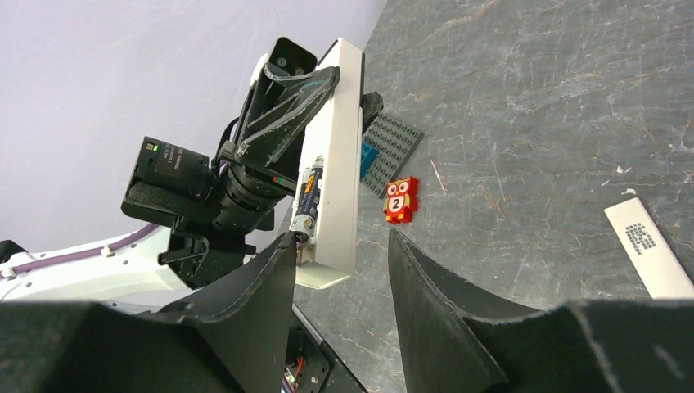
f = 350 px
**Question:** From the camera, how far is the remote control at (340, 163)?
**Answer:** About 173mm.

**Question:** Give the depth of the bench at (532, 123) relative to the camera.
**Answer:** About 438mm.

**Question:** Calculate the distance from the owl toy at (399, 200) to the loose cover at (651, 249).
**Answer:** About 299mm.

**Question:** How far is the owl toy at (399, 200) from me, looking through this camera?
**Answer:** About 538mm.

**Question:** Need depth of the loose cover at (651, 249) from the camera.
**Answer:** About 307mm.

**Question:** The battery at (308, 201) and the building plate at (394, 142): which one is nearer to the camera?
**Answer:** The battery.

